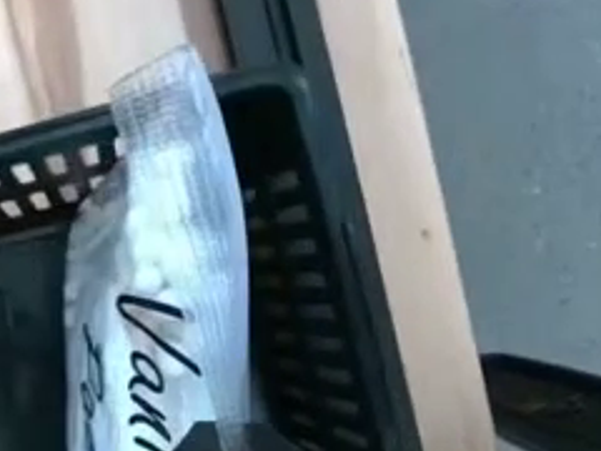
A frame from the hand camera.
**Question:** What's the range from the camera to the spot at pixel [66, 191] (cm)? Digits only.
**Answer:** 17.6

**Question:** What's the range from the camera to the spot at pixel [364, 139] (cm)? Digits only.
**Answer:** 21.9

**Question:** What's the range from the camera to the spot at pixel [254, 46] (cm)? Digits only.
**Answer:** 20.1

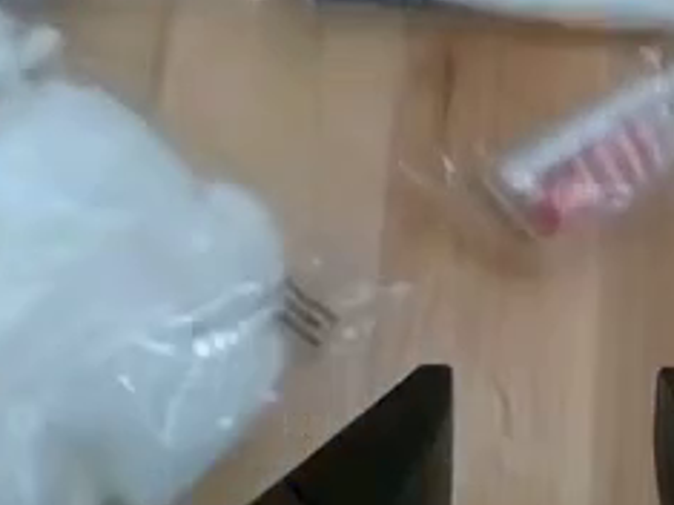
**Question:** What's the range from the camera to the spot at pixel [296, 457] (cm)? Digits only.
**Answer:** 16.4

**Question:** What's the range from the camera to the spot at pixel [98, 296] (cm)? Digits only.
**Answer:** 14.7

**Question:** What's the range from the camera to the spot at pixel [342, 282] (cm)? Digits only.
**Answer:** 17.2

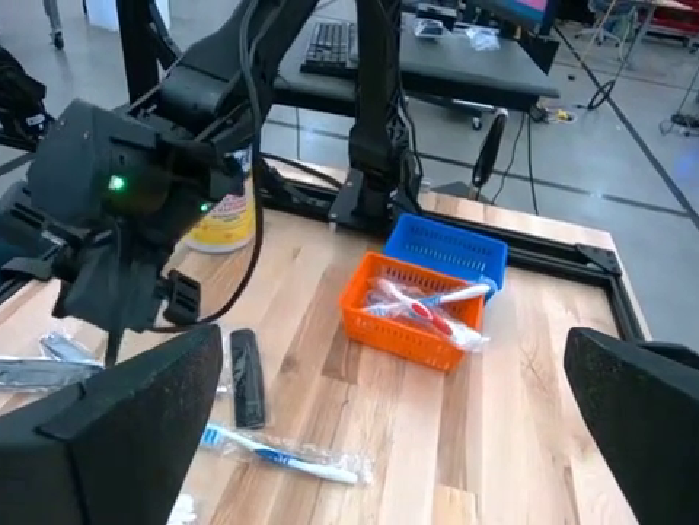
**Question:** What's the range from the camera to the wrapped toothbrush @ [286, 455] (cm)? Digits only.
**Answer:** 42.5

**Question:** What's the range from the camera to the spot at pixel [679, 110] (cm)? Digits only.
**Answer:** 449.2

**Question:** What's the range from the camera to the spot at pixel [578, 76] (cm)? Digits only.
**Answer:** 490.1

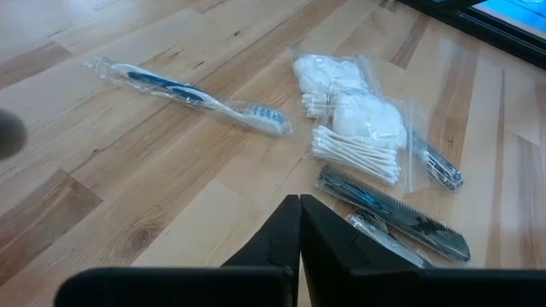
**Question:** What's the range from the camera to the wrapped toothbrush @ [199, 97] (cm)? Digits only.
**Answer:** 26.3

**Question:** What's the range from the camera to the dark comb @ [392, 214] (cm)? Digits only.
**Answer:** 22.4

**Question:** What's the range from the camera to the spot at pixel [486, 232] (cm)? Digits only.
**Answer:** 24.1

